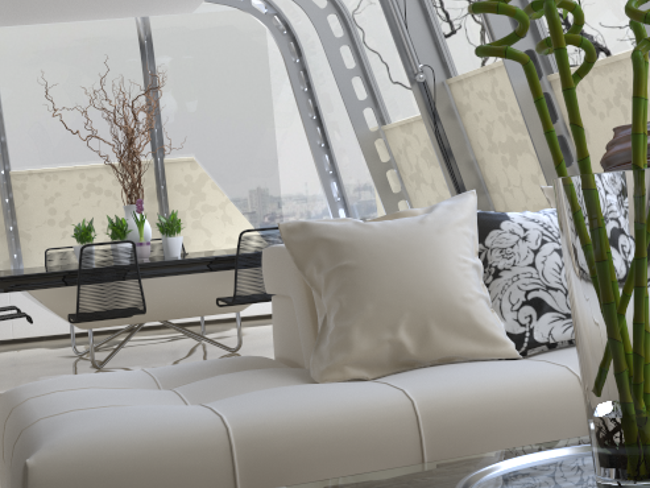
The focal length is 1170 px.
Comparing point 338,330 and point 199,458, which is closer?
point 199,458

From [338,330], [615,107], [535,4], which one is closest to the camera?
[535,4]

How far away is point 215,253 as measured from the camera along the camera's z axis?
8689mm

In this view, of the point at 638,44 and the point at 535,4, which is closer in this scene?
the point at 638,44

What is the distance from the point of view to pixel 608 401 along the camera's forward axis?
73.3 inches

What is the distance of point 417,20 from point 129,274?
9.69 ft

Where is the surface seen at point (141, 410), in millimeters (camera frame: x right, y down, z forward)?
(-442, 402, 2856)

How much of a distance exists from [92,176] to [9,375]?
142 inches

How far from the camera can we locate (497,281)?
339 centimetres

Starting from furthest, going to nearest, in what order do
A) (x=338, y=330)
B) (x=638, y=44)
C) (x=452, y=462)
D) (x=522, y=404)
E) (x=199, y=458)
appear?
(x=338, y=330) → (x=522, y=404) → (x=199, y=458) → (x=452, y=462) → (x=638, y=44)

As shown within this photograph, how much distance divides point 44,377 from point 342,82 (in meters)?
3.76

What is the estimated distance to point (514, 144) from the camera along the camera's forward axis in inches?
325

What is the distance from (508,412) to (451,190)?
6203 mm

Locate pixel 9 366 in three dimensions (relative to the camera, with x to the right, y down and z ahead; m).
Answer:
(-2.53, 0.98, 9.53)

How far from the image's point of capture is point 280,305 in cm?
394

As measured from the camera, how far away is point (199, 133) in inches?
474

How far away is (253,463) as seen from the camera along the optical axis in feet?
8.79

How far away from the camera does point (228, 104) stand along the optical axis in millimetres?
11970

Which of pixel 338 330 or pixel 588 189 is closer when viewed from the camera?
pixel 588 189

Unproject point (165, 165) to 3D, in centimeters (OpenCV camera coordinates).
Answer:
(-163, -81, 1203)

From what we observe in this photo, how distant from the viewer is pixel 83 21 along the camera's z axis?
37.5 ft

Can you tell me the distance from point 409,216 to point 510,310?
418 millimetres

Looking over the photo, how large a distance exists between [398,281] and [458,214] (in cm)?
33
